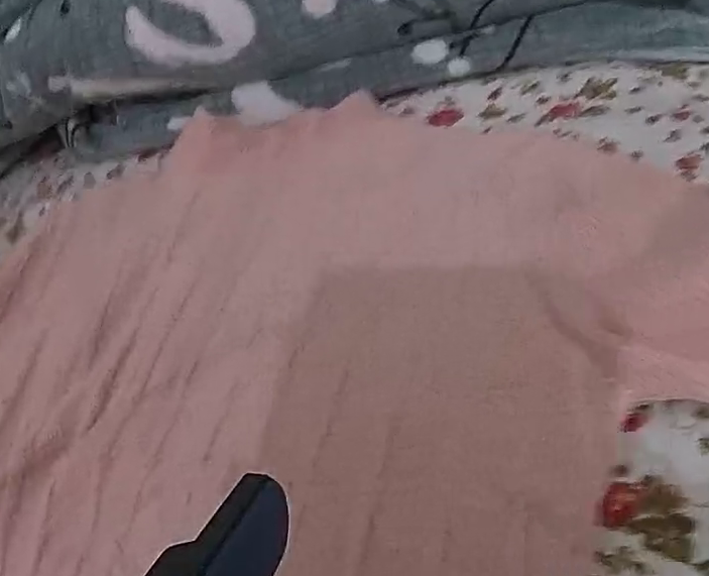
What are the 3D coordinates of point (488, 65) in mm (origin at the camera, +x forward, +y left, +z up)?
(372, -80, 142)

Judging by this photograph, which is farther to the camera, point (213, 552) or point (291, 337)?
point (291, 337)

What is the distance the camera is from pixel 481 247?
10.85 inches

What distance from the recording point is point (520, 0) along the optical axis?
0.35 m

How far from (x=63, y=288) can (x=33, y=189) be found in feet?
0.59

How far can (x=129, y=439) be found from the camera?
0.25 metres

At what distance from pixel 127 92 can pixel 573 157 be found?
0.32 m

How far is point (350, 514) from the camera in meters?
0.19

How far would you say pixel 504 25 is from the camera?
365mm

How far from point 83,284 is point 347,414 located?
0.698 ft

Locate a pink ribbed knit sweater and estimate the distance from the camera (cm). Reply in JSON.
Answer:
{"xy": [324, 434], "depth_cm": 21.8}

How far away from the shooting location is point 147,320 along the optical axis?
0.977ft

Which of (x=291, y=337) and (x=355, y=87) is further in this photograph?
(x=355, y=87)

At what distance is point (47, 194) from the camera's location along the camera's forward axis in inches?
18.32

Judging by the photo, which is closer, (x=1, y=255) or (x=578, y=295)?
(x=578, y=295)

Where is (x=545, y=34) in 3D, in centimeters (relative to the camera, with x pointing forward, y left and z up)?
(35.8, -11.3, 16.2)

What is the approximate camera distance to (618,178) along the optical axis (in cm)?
28.3
